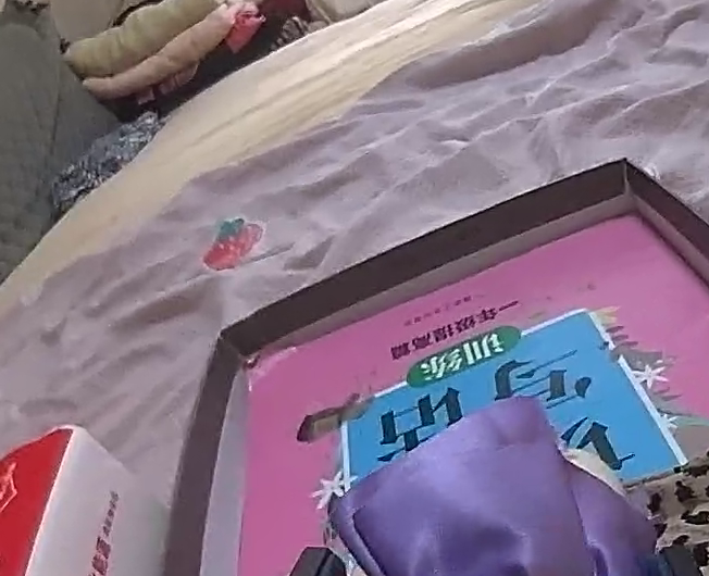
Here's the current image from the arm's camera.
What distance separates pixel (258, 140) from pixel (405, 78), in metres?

0.273 metres

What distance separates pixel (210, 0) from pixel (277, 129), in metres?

1.226 metres

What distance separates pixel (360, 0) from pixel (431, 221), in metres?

2.300 metres

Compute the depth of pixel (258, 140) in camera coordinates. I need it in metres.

0.881 metres

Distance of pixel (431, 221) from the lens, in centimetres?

41.2 centimetres

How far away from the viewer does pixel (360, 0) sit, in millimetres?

2445 millimetres

